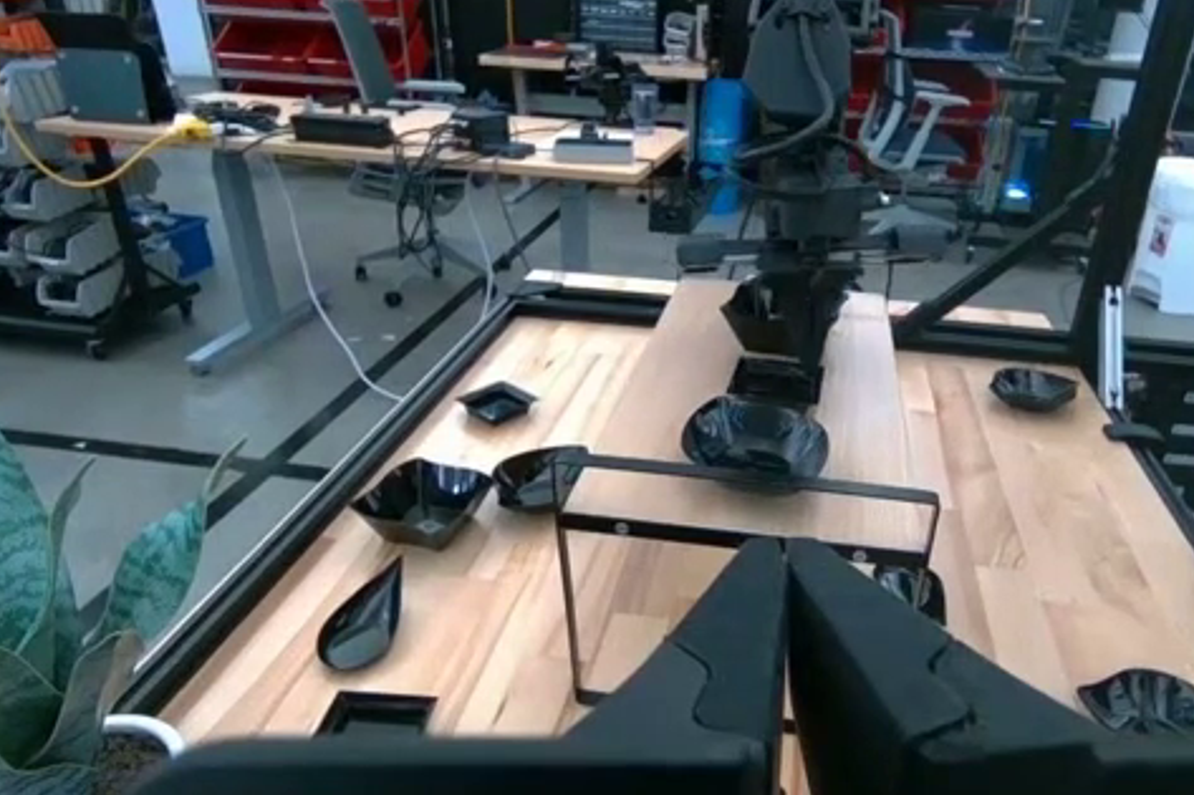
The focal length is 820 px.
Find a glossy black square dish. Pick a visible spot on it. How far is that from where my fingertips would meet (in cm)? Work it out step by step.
Where the fingertips would meet: at (789, 582), depth ≈ 11.0 cm
Glossy black square dish: at (422, 498), depth ≈ 66.1 cm
Ahead = object depth - fingertip depth = 66.1 - 11.0 = 55.1 cm
Right of the fingertips ≈ -24.5 cm
Down from the fingertips ≈ 2.8 cm
Total distance = sqrt(ahead^2 + right^2 + down^2) = sqrt(55.1^2 + (-24.5)^2 + 2.8^2) = 60.4 cm
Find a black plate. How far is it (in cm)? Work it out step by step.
Position in the image: (1028, 389)
Edge pixels: (994, 381), (1072, 400)
Span in the image = sqrt((1072 - 994)^2 + (400 - 381)^2) = 80 px
Actual span ≈ 8.7 cm
Distance = focal length * actual span / span in the image = 820 * 8.7 / 80 = 89.2 cm
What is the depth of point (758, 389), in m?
0.56
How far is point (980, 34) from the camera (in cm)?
370.6
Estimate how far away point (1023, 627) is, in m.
0.60
